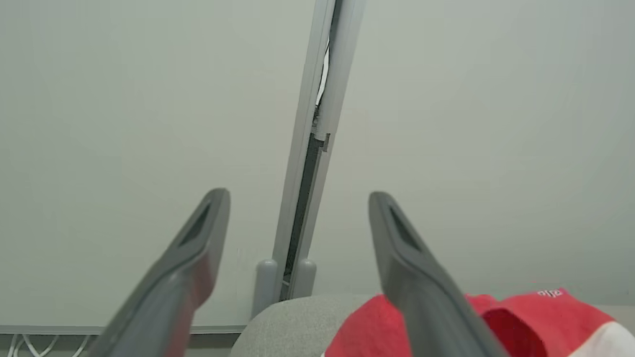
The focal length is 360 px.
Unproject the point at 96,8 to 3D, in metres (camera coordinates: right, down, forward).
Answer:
(-0.304, -0.234, 0.467)

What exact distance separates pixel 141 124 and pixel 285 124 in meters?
0.23

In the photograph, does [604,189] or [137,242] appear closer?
[137,242]

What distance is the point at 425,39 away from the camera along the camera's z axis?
59.8 centimetres

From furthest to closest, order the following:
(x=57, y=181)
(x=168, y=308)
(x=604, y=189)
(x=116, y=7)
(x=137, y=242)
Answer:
(x=604, y=189) > (x=137, y=242) > (x=57, y=181) > (x=116, y=7) > (x=168, y=308)

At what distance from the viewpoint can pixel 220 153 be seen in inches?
22.84

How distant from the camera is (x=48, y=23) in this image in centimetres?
45.7

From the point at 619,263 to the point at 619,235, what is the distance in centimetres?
10.5

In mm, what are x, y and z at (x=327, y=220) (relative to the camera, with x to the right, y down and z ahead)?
(18, 82, 683)

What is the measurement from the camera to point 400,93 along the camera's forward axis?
0.62 m

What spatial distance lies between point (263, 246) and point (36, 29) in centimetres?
48.3

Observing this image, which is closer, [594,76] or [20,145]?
[20,145]

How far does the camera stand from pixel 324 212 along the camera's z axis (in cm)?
67.5

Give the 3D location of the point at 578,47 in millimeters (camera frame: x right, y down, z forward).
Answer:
(495, -249, 673)

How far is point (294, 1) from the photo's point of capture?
53.0 centimetres

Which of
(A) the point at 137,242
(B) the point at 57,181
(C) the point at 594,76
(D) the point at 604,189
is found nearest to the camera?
(B) the point at 57,181

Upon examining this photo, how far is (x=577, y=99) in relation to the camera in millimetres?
716

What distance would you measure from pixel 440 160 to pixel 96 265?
660mm

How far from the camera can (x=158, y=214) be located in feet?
1.93

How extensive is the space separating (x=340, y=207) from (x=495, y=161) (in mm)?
333

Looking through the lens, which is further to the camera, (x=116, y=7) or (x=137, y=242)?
(x=137, y=242)

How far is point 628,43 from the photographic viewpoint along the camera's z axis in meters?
0.70
